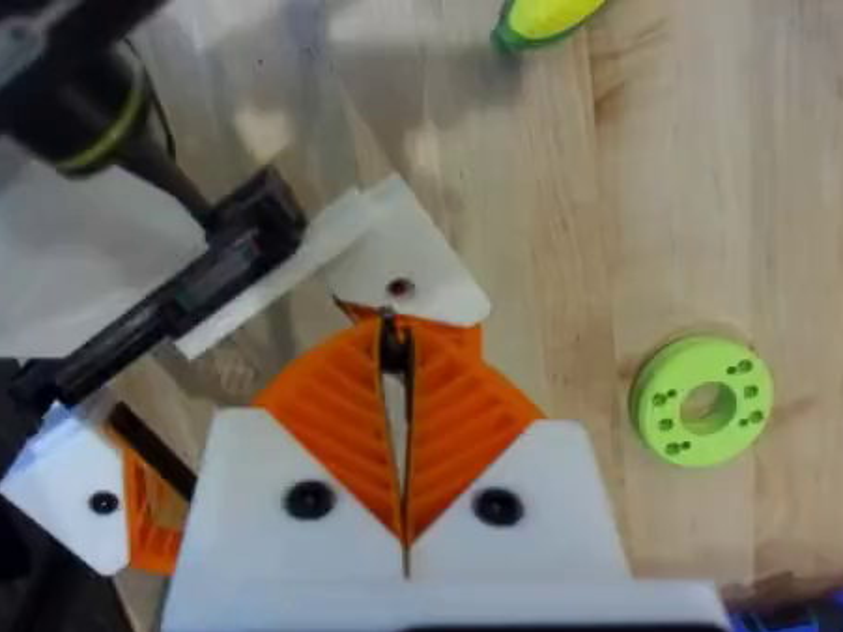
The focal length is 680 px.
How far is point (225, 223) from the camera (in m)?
0.203
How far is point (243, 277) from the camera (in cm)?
20.3
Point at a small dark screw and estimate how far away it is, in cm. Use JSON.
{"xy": [307, 496], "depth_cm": 13.9}
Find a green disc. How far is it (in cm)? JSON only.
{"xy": [703, 393], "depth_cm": 45.3}
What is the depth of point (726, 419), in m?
0.444
